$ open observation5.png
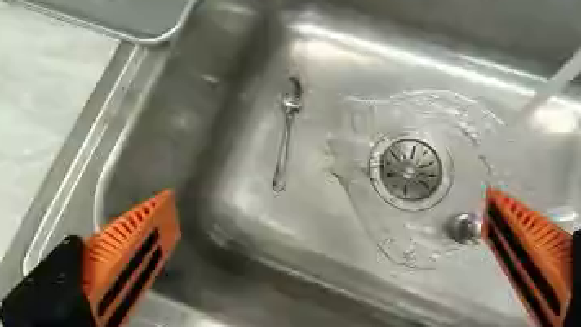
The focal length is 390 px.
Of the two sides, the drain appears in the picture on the right.
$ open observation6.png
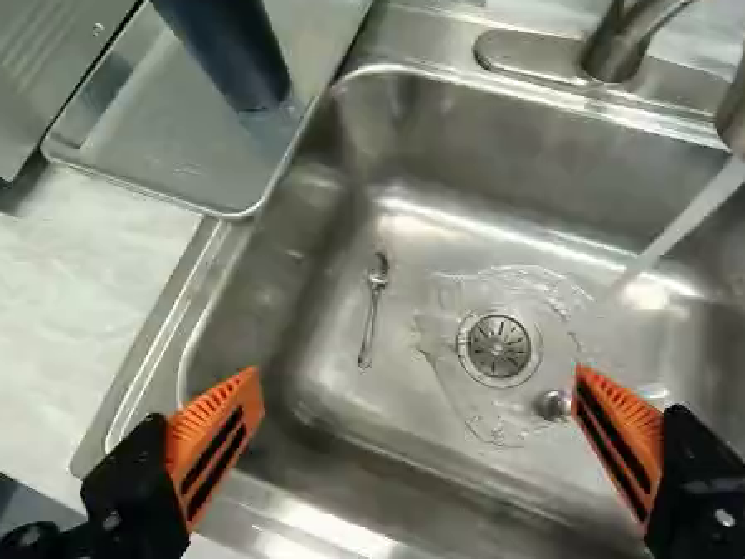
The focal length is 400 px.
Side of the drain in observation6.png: right.
